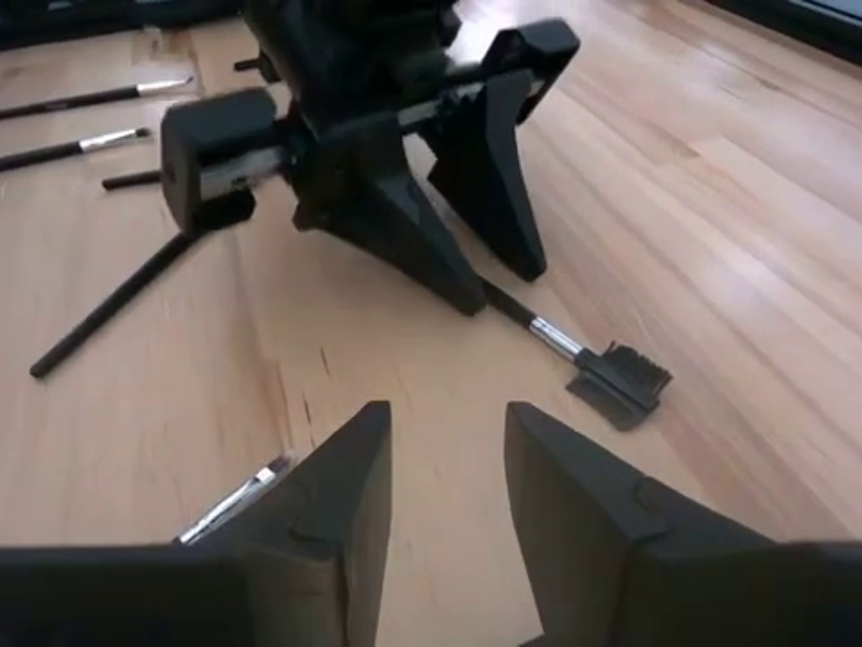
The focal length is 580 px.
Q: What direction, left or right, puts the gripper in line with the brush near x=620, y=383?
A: right
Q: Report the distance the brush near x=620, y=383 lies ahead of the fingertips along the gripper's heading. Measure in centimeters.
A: 8
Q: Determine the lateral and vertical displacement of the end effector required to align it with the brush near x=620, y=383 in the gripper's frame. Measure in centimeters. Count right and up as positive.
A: [6, -3]
